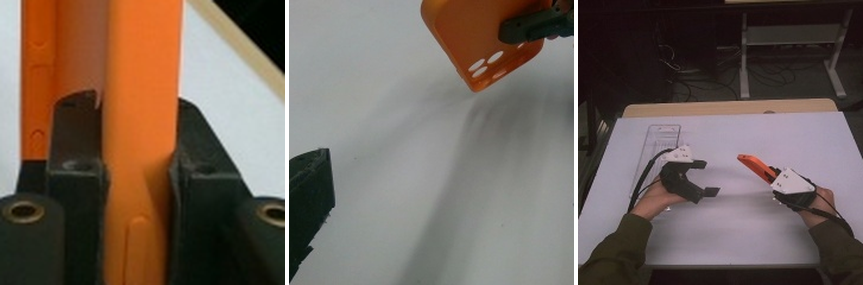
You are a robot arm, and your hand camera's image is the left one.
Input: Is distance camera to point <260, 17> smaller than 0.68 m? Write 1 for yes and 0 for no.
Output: 0
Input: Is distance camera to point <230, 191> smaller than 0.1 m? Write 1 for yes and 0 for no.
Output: 1
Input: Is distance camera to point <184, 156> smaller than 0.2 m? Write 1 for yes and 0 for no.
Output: 1
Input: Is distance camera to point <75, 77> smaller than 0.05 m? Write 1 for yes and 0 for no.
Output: 0
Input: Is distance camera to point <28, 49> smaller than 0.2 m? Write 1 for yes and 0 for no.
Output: 1
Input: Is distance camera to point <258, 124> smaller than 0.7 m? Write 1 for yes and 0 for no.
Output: 1
